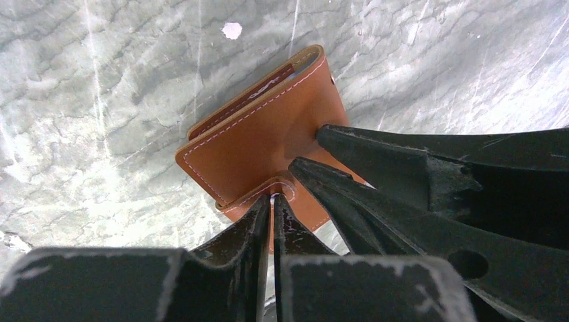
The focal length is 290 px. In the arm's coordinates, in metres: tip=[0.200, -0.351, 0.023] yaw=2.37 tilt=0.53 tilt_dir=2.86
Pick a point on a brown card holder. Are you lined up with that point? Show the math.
Brown card holder: at (239, 151)
Going straight down, the gripper lands at: (257, 174)
Offset right in the image ≈ -0.014 m
Offset up in the image ≈ 0.031 m
Image right, in the arm's axes = (cos(yaw), sin(yaw)) = (cos(2.37), sin(2.37)) = (-0.717, 0.697)
Image up, in the arm's axes = (-sin(yaw), cos(yaw)) = (-0.697, -0.717)
Move = offset right * image right + offset up * image up = -0.014 * (-0.717, 0.697) + 0.031 * (-0.697, -0.717) = (-0.012, -0.032) m
New position = tip + move = (0.200, -0.351) + (-0.012, -0.032) = (0.188, -0.383) m
Distance to move = sqrt((-0.012)^2 + (-0.032)^2) = 0.034 m
Lined up (within 0.02 m)? 0.034 >= 0.02, so no
